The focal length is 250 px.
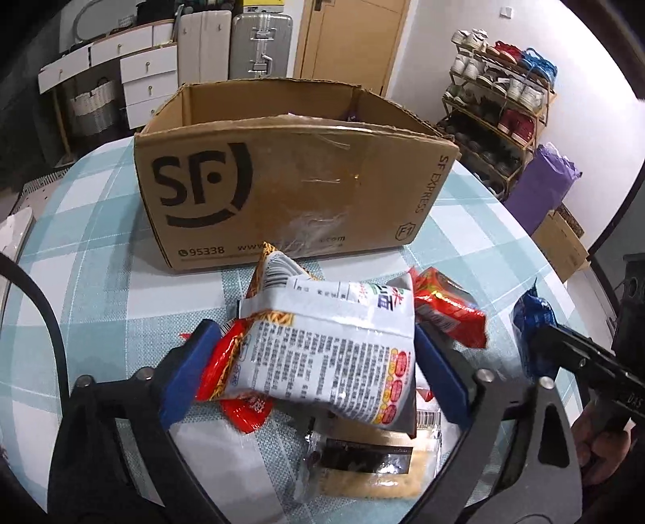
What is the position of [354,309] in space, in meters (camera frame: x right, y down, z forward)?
(0.018, 0.026, 0.112)

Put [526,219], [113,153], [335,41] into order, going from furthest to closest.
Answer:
[335,41], [526,219], [113,153]

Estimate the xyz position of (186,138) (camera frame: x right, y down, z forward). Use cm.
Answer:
(-6.6, -5.8, 10.5)

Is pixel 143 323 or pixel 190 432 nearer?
pixel 190 432

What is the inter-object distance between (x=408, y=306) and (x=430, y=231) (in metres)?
0.20

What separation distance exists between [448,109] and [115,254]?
2481mm

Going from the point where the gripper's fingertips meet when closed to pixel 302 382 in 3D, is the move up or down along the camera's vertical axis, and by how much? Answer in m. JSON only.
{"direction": "down", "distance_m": 0.020}

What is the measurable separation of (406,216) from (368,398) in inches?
6.15

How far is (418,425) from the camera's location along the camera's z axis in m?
0.13

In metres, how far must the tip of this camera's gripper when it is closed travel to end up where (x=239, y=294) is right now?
0.09

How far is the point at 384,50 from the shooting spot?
2.07 meters

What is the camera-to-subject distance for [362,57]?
2.08 metres

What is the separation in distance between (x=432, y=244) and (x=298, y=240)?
0.549 ft

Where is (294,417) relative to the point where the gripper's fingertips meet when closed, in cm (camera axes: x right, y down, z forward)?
(-1.4, 7.3, 0.6)

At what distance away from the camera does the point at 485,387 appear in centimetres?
5.6

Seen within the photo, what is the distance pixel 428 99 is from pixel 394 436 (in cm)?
289.1

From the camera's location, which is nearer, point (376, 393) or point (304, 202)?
point (376, 393)

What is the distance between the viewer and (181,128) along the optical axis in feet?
0.34

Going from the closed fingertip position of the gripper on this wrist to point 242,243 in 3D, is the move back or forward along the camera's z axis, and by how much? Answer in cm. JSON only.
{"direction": "forward", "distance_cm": 4.7}

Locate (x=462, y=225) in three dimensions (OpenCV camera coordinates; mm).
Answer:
(206, -39, 303)

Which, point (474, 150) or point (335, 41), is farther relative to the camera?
point (335, 41)

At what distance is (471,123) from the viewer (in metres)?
1.55

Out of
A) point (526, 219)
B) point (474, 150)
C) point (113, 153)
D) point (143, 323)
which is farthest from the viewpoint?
point (474, 150)

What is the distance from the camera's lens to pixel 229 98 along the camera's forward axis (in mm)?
224

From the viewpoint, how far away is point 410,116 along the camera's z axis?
0.656 ft

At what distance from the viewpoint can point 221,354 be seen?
10.8 centimetres

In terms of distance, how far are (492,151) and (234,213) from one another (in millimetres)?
2044
